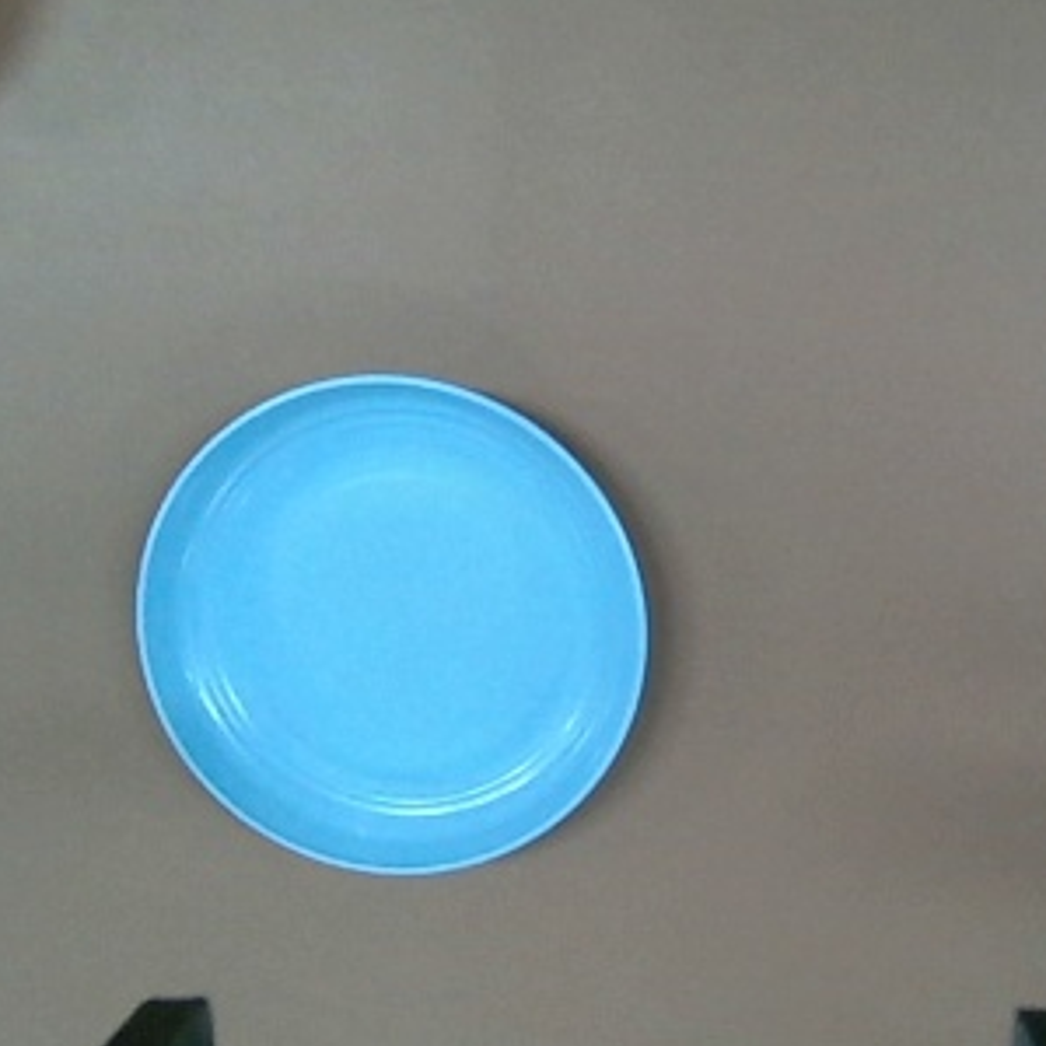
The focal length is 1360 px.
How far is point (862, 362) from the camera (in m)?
0.523
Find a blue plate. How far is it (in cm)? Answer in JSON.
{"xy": [393, 592], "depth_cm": 54.0}
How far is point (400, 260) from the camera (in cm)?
52.0
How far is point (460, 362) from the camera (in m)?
0.526
